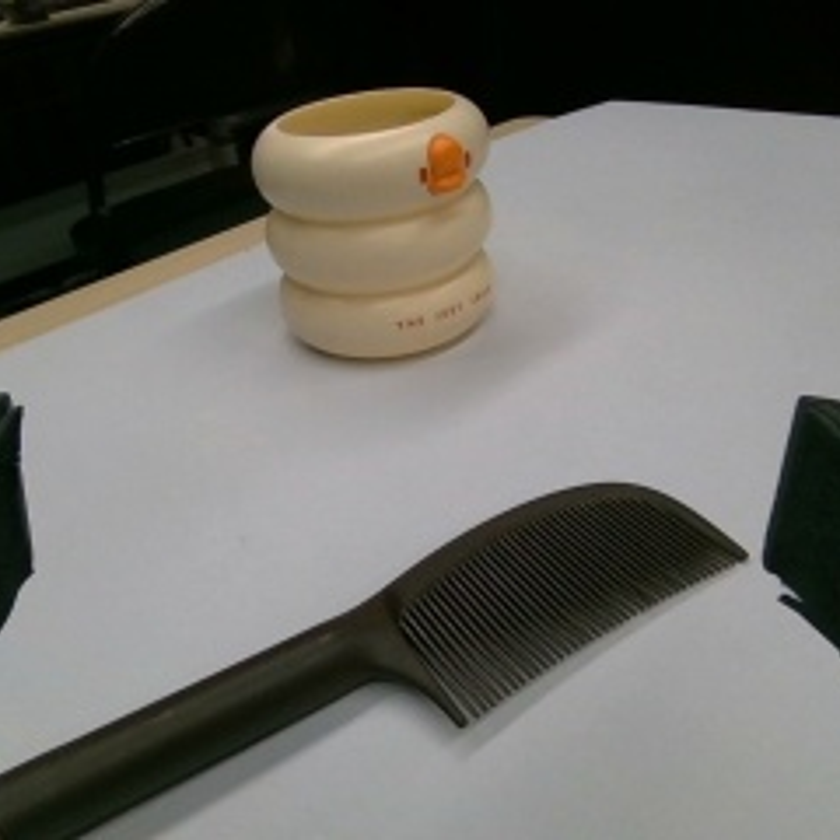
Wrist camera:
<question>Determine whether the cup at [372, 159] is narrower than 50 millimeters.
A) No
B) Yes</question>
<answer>A) No</answer>
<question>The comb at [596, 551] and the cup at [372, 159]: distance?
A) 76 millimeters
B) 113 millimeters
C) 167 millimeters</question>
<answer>C) 167 millimeters</answer>
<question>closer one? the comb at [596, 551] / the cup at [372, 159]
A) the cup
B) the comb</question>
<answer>B) the comb</answer>
